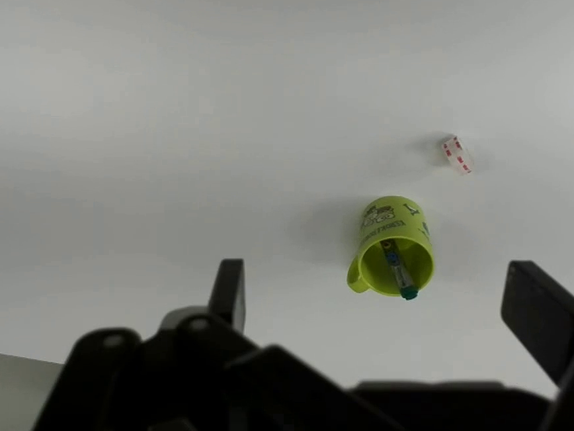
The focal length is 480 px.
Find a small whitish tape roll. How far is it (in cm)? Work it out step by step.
Pixel: (455, 152)
Edge pixels: (447, 140), (470, 172)
Size in pixels = sqrt((470 - 447)^2 + (172 - 140)^2) = 39 px
Physical size: about 4.5 cm
Distance from the camera = focal length * physical size / size in pixels = 480 * 4.5 / 39 = 55.4 cm
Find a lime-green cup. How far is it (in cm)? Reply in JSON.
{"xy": [393, 218], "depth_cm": 56.3}
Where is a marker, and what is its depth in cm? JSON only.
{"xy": [405, 285], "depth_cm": 56.4}
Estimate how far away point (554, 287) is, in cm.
13.6
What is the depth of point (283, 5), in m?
0.512
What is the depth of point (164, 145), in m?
0.620
